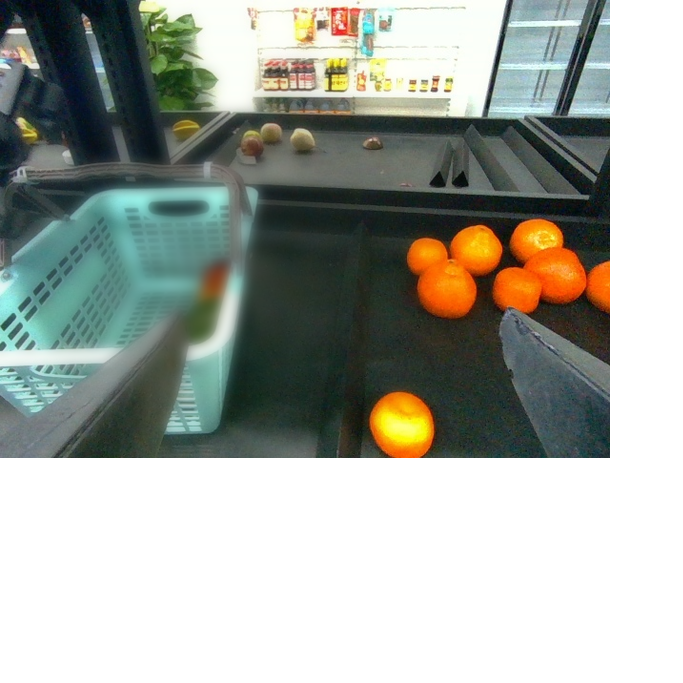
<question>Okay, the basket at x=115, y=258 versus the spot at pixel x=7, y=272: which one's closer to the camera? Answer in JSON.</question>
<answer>{"answer": "spot at pixel x=7, y=272"}</answer>
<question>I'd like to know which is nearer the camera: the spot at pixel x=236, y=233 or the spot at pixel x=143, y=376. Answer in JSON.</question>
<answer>{"answer": "spot at pixel x=143, y=376"}</answer>
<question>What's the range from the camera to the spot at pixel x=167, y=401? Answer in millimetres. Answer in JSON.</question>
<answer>{"answer_mm": 87}</answer>
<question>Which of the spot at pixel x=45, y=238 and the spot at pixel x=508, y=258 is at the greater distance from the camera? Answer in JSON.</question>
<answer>{"answer": "spot at pixel x=508, y=258"}</answer>
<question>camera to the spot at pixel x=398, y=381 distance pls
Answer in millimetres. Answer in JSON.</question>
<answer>{"answer_mm": 543}</answer>
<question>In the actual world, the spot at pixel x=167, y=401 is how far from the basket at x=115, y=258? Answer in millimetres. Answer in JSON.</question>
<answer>{"answer_mm": 658}</answer>
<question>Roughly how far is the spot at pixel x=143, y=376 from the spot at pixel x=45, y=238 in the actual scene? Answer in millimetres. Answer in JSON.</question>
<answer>{"answer_mm": 529}</answer>
